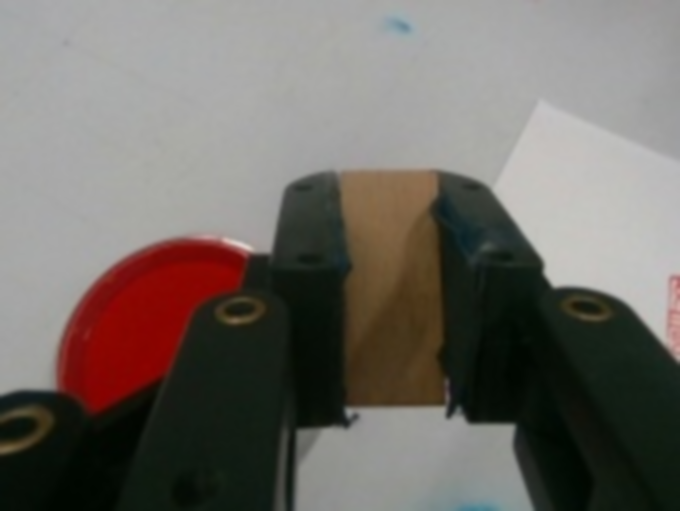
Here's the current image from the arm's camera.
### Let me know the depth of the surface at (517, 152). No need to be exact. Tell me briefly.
It's roughly 9 inches from the lens.

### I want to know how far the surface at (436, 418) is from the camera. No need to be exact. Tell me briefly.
The depth is 7 inches.

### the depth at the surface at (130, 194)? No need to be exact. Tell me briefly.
Roughly 8 inches.

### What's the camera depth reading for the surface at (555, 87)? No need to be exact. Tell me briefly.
Around 9 inches.

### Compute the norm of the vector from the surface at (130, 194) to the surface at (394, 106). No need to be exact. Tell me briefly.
4 inches or so.

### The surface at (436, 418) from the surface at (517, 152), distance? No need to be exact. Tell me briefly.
It comes to 4 inches.

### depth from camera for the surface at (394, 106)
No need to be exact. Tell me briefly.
The depth is 9 inches.

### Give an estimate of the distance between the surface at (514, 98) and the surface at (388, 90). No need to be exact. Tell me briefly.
Close to 2 inches.

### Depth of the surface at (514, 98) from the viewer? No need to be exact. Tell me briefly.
About 9 inches.

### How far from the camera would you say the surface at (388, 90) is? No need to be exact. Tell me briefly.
About 9 inches from the camera.

